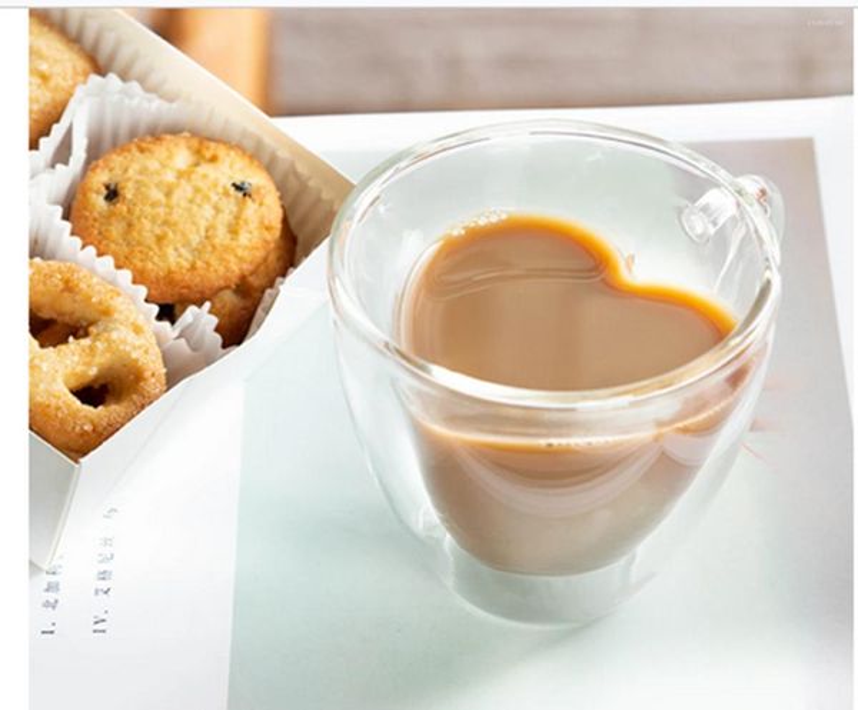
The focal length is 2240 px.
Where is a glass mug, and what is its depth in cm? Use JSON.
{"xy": [552, 450], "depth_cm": 44.0}
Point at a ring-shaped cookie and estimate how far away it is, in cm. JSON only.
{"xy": [86, 357], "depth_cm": 50.8}
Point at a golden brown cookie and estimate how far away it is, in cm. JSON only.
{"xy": [179, 215], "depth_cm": 53.9}
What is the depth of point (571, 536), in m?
0.466
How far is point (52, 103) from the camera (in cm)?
56.4
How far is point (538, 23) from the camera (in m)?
0.793
